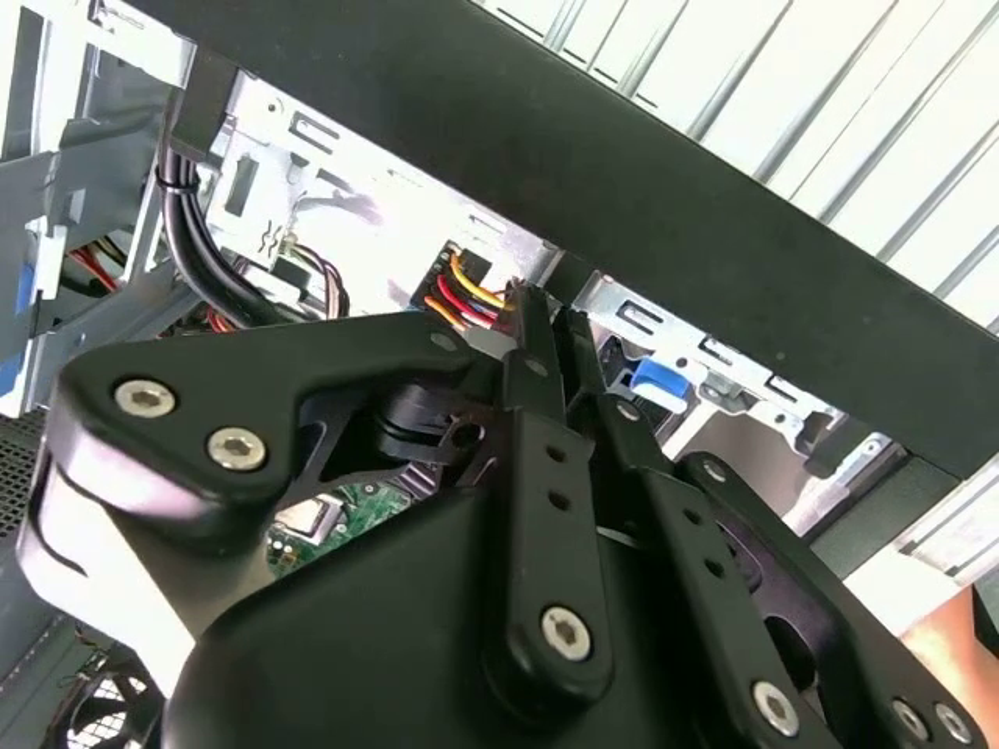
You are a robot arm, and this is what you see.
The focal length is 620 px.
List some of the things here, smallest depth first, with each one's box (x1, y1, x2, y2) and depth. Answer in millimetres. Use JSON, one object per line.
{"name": "blue plastic latch", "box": [631, 359, 690, 414], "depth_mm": 177}
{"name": "black cable bundle", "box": [156, 106, 292, 328], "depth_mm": 209}
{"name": "black computer fan", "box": [45, 644, 164, 749], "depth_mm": 363}
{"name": "green circuit board", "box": [267, 484, 411, 577], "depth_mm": 400}

